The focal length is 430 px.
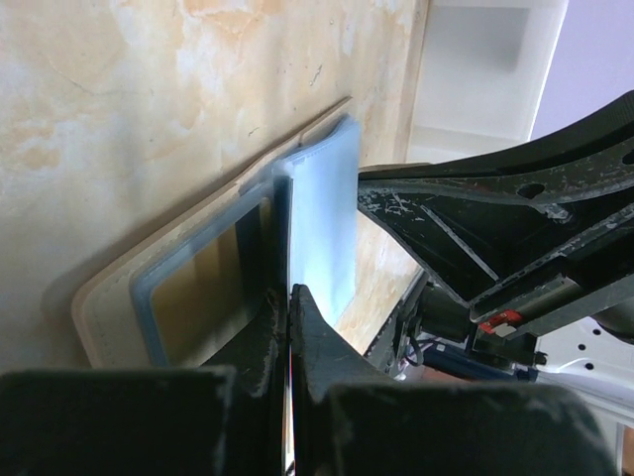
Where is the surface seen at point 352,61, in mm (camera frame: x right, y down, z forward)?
(16, -79, 194)

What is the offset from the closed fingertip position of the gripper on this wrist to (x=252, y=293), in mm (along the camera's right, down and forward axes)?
(-14, 1, 7)

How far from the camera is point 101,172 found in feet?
0.290

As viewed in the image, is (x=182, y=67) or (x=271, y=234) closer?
(x=182, y=67)

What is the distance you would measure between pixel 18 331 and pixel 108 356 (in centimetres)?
2.3

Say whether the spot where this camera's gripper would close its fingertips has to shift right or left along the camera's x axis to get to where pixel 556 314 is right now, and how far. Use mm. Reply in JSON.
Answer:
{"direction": "right", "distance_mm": 110}

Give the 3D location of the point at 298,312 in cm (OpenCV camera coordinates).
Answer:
(-0.5, 2.0, 11.3)

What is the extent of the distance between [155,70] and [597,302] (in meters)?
0.178

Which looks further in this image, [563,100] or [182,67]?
[563,100]

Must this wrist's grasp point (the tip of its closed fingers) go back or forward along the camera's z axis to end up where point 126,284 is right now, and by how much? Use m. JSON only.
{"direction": "back", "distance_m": 0.049}

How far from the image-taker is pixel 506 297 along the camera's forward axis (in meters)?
0.193

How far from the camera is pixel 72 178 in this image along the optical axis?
83 mm

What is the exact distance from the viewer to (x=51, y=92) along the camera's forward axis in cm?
7.4

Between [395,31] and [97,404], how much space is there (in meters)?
0.250

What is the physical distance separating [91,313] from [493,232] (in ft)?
0.549

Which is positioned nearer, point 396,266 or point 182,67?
point 182,67

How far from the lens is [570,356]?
18.11 inches

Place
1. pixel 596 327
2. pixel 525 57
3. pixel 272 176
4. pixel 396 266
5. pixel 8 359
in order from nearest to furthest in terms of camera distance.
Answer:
pixel 8 359
pixel 272 176
pixel 525 57
pixel 396 266
pixel 596 327

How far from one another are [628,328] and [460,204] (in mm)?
89

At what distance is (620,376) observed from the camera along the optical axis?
1.462 ft

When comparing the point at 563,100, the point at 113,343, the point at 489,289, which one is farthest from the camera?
the point at 563,100

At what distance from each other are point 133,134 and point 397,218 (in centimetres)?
14.1

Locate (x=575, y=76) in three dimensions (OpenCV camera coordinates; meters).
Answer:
(0.392, -0.246, 0.673)

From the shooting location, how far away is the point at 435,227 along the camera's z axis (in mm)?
205

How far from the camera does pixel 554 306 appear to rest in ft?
0.604

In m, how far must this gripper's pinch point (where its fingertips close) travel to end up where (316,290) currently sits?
0.055

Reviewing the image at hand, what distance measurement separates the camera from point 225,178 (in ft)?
0.426
